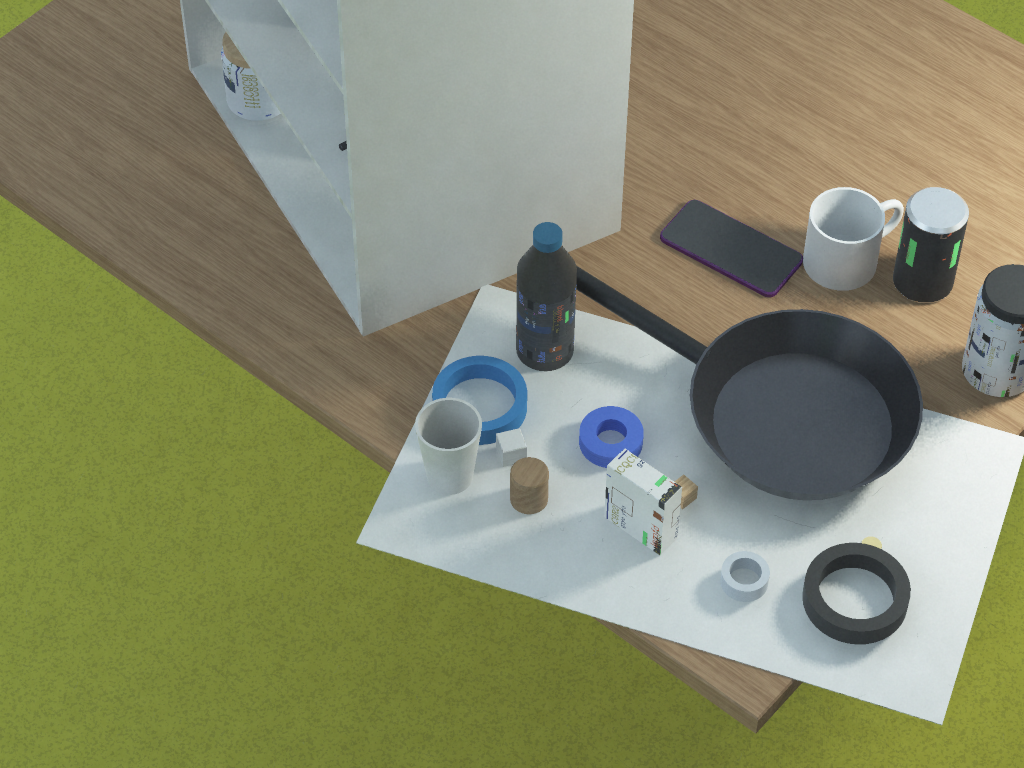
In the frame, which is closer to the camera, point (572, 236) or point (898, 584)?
point (898, 584)

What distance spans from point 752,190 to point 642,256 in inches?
6.31

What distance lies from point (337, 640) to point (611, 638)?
369mm

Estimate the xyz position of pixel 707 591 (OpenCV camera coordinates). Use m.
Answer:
(0.194, 0.206, 2.514)

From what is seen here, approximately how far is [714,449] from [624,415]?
0.366 ft

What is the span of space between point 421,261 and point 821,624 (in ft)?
1.880

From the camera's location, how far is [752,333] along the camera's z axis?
8.778 ft

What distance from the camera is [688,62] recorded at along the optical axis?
9.737 ft

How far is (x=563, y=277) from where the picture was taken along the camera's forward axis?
2579 millimetres

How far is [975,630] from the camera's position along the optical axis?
3419 millimetres

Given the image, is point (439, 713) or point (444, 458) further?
point (439, 713)

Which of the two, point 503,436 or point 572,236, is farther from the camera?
point 572,236

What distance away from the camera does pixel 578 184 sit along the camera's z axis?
2707mm

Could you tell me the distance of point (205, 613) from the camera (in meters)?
3.430

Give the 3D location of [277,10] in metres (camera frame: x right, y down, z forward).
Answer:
(-0.255, -0.406, 2.750)

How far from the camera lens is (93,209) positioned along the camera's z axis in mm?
2823

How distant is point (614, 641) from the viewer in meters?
3.405
